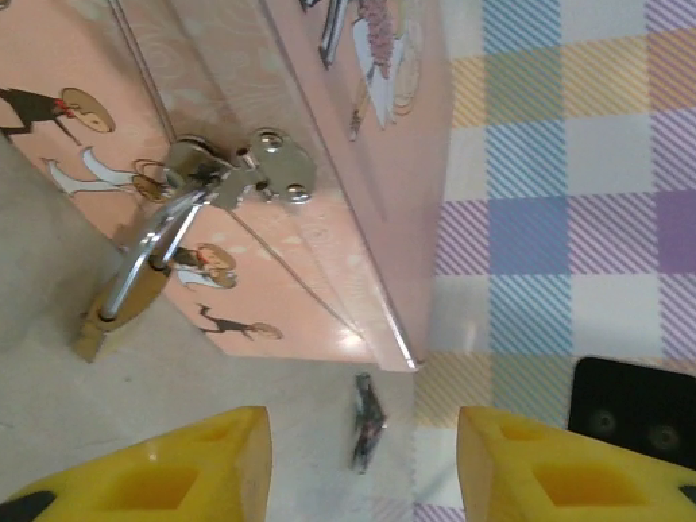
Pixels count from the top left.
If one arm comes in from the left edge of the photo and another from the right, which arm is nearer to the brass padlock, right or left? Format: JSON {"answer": "left"}
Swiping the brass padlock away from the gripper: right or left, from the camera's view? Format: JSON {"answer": "left"}
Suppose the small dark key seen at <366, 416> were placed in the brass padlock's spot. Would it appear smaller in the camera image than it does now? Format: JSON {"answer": "no"}
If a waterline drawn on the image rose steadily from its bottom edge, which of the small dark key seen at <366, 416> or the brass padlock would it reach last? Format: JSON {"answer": "the brass padlock"}
